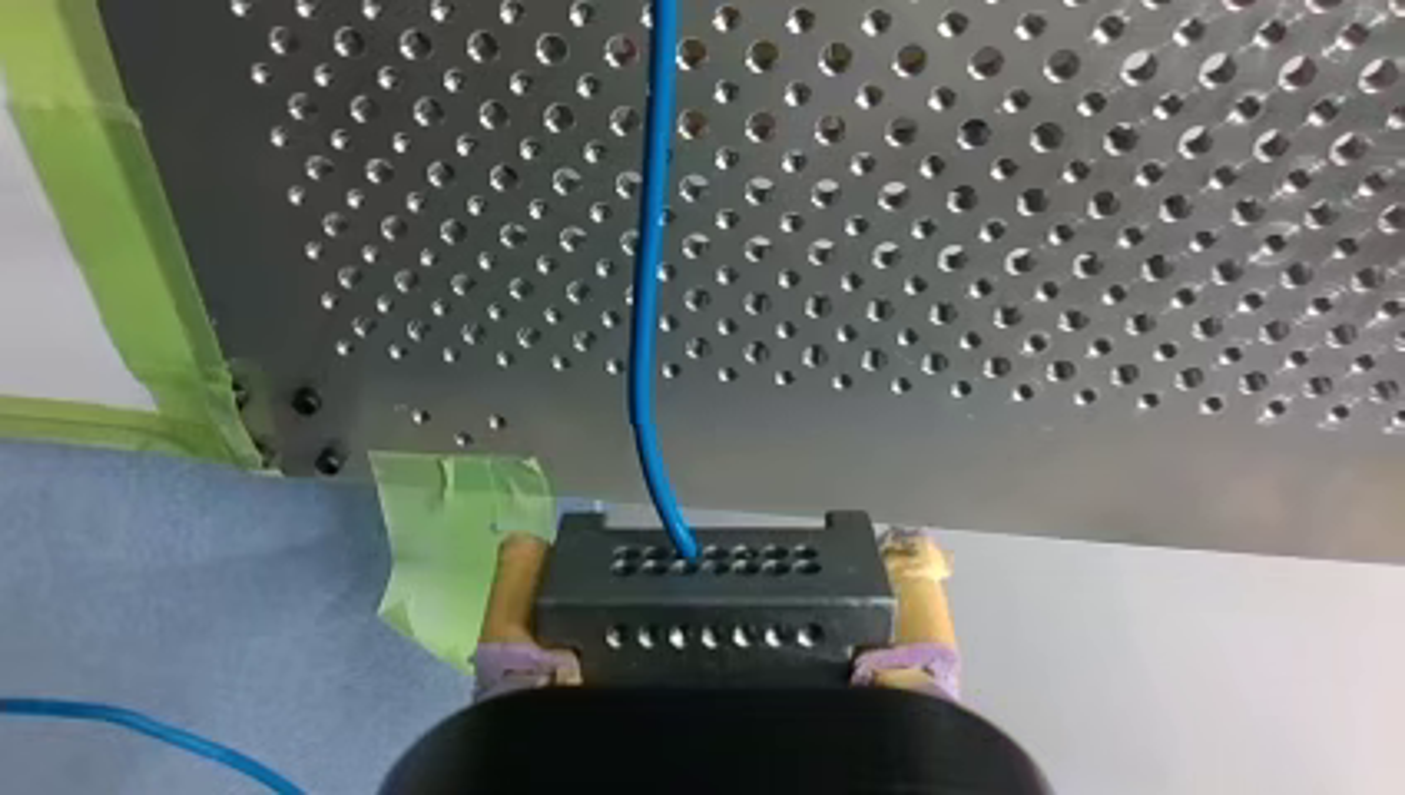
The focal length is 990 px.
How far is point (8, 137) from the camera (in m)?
0.33
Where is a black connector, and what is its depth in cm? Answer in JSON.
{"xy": [704, 587], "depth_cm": 11.1}
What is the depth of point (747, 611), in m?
0.11
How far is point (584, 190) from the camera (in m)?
0.31
